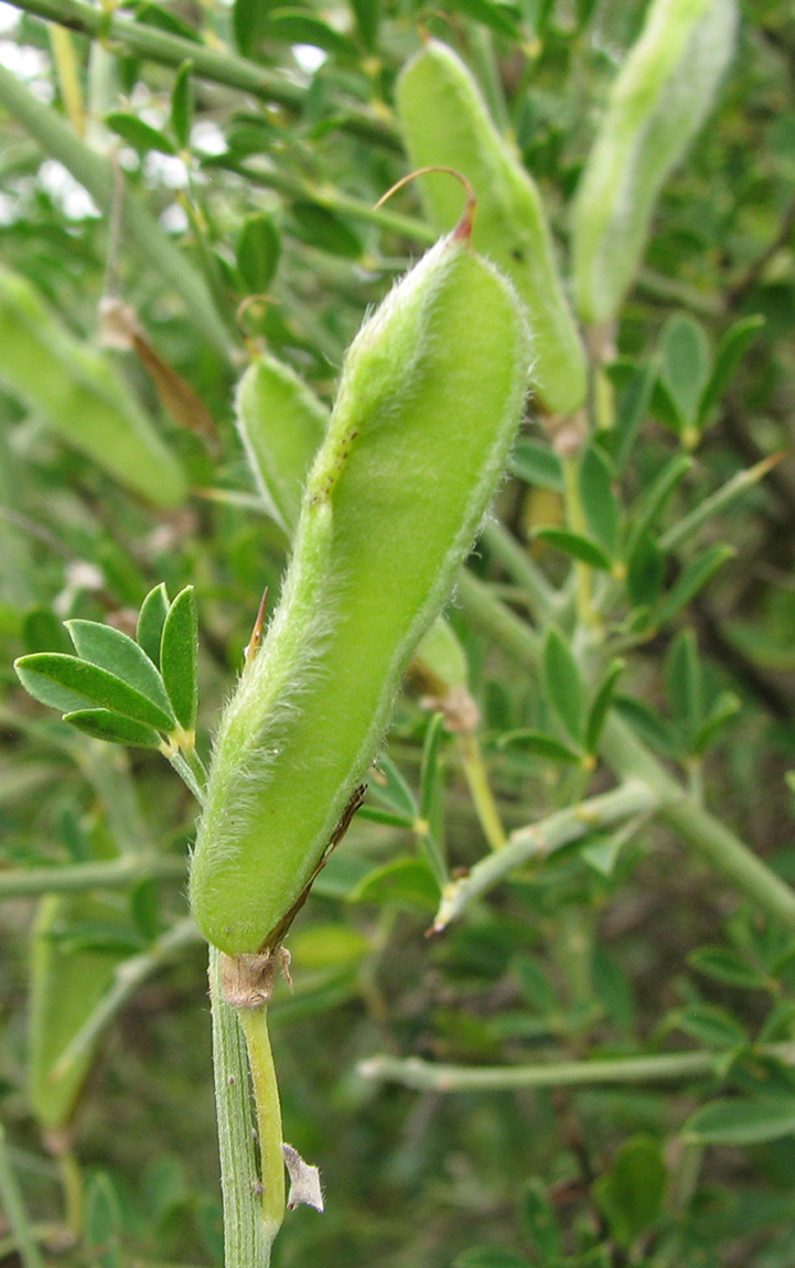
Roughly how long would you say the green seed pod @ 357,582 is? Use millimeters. It's about 32 mm long.
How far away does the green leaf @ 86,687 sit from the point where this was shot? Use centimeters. The camera is 7.6 cm from the green leaf @ 86,687.
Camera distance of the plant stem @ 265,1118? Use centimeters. I'd say 7.4 cm.
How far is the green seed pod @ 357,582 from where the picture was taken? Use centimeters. Depth: 7.5 cm.
